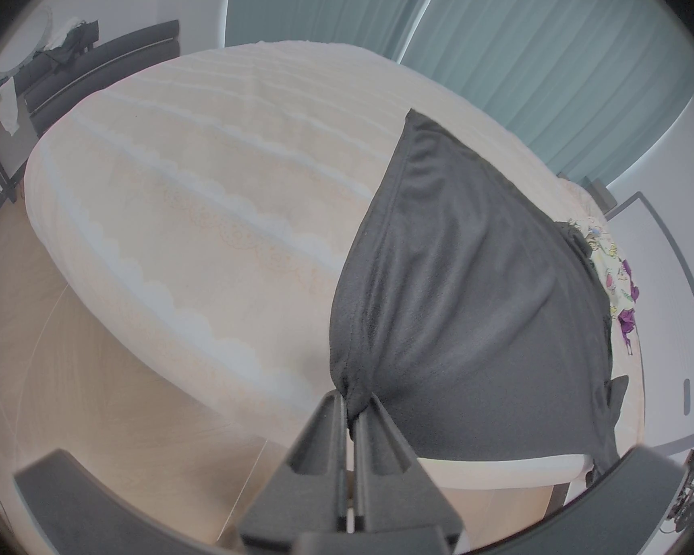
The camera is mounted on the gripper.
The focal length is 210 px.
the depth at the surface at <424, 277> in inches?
The camera is 5.6 inches from the surface at <424, 277>.
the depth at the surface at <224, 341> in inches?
The camera is 3.8 inches from the surface at <224, 341>.
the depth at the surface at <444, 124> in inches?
The camera is 14.6 inches from the surface at <444, 124>.
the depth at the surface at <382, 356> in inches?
The camera is 4.4 inches from the surface at <382, 356>.
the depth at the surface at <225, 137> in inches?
The camera is 6.4 inches from the surface at <225, 137>.
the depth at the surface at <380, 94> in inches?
The camera is 13.7 inches from the surface at <380, 94>.
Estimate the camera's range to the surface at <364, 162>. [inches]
Roughly 7.8 inches from the viewpoint.
